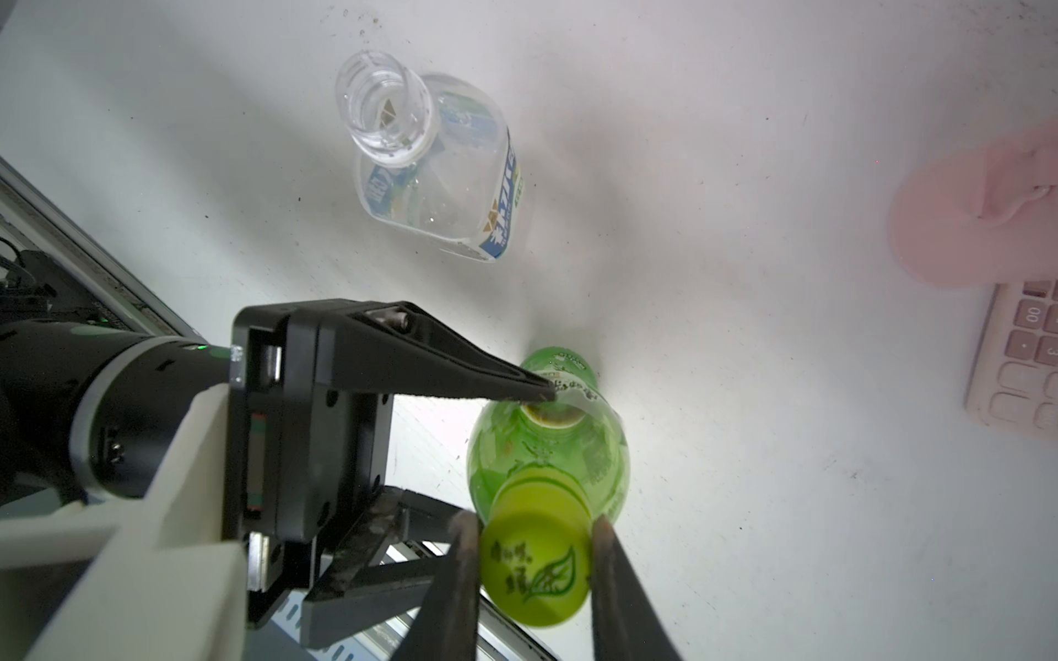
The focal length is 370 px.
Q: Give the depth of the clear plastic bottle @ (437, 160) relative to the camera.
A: 14.7 centimeters
